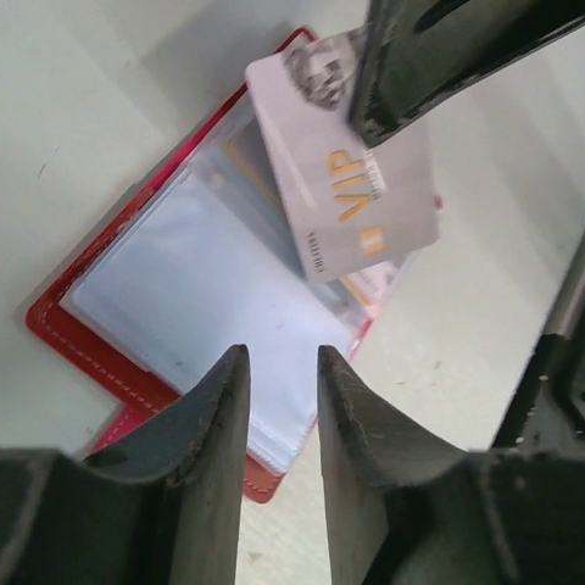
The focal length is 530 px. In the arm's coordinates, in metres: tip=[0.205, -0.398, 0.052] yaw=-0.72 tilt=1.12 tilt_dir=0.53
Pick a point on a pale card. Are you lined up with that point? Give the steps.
Pale card: pixel (347, 183)
Spot straight below the gripper: (216, 359)
Error right in the picture ≈ 0.029 m
Error up in the picture ≈ 0.059 m
Picture right, in the arm's axes = (cos(yaw), sin(yaw)) = (cos(-0.72), sin(-0.72)) = (0.752, -0.659)
Picture up, in the arm's axes = (-sin(yaw), cos(yaw)) = (0.659, 0.752)
Move = error right · picture right + error up · picture up = 0.029 · (0.752, -0.659) + 0.059 · (0.659, 0.752) = (0.061, 0.025) m
New position = tip + move = (0.205, -0.398) + (0.061, 0.025) = (0.266, -0.373) m
Length of the move = √(0.061² + 0.025²) = 0.066 m
Lined up (within 0.02 m)? 0.066 ≥ 0.02, so no
